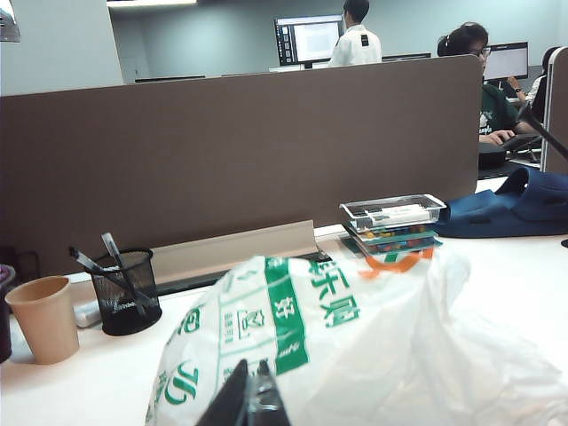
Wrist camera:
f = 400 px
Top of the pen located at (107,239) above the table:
12 cm.
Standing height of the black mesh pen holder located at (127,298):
9 cm.
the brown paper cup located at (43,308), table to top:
9 cm.
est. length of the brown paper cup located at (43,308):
11 cm.
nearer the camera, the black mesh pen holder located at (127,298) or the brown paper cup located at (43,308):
The brown paper cup.
